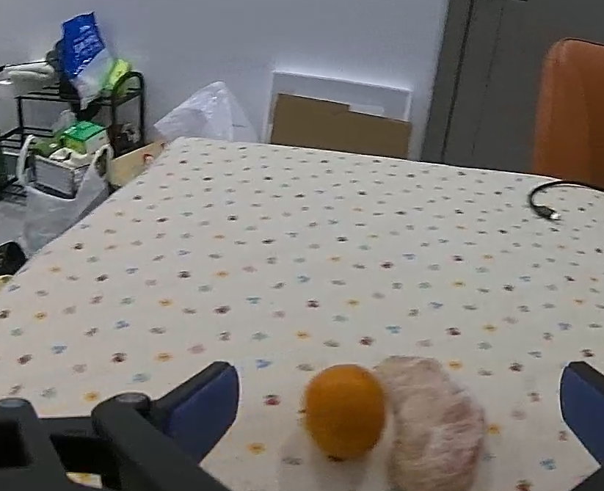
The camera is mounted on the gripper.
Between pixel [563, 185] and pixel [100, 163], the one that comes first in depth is pixel [563, 185].
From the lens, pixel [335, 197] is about 19.5 in away.
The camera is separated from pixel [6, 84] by 67.5 in.
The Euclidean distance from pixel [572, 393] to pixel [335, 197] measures 15.0 in.
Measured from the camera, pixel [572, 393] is 4.9 in away.
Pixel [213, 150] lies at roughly 22.7 in from the camera.
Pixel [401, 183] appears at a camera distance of 20.7 in.
